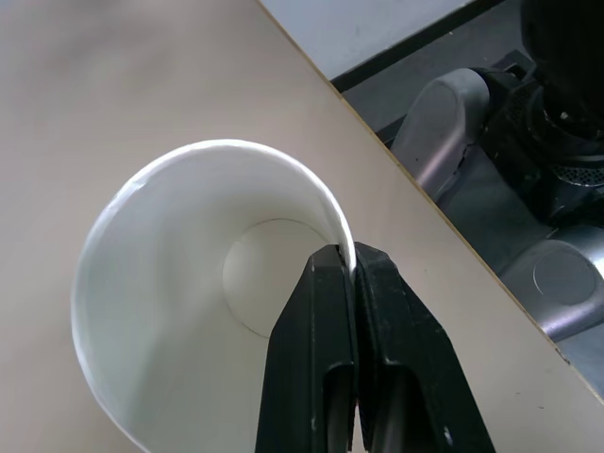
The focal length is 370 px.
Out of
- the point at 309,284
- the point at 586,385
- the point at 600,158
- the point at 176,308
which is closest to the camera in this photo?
the point at 309,284

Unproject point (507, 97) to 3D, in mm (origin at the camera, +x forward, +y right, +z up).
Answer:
(391, 218, 139)

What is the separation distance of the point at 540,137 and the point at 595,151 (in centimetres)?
4.7

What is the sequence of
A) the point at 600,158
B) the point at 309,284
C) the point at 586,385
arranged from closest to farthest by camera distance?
the point at 309,284, the point at 586,385, the point at 600,158

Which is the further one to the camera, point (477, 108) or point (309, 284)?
point (477, 108)

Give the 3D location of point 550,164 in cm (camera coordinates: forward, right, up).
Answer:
(36.2, 24.5, 6.2)

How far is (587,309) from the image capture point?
0.365 metres

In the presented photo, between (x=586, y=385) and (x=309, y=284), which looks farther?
(x=586, y=385)

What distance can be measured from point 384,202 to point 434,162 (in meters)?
0.219

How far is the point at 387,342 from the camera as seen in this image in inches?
2.41

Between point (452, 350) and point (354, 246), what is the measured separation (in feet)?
0.098

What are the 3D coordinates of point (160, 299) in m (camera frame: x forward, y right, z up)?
(0.122, -0.046, -0.024)

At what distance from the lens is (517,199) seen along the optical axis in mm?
425

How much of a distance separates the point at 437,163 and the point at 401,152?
0.166 ft

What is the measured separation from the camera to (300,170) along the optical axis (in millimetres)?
85

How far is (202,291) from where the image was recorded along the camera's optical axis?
5.68 inches

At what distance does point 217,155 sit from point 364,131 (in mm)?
238

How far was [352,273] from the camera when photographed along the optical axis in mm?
79

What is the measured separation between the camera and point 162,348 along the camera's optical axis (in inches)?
4.49

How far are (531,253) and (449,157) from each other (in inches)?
5.69

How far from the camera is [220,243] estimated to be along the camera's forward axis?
0.148m

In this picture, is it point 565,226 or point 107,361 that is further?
point 565,226

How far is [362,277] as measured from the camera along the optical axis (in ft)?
0.245
